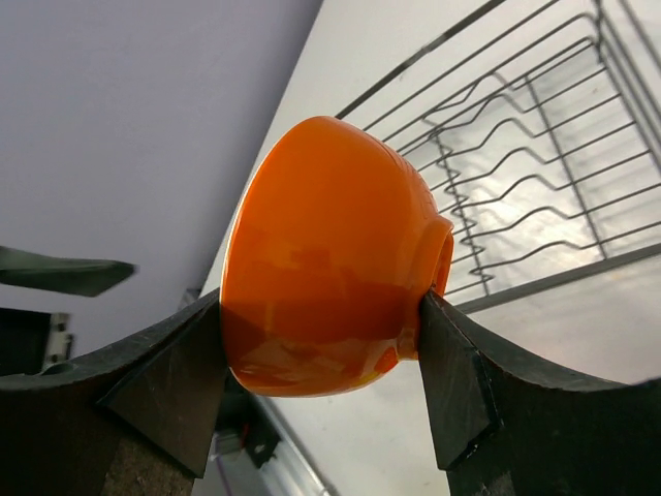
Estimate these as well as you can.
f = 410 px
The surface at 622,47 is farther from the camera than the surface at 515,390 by 31.3 cm.
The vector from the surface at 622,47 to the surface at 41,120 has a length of 71.6 cm.
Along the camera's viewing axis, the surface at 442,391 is 10.6 cm out.
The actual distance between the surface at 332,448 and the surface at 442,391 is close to 49.7 cm.
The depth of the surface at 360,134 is 14.7 cm.
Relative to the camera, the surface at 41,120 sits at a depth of 57.1 cm.
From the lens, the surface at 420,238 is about 13.3 cm away.
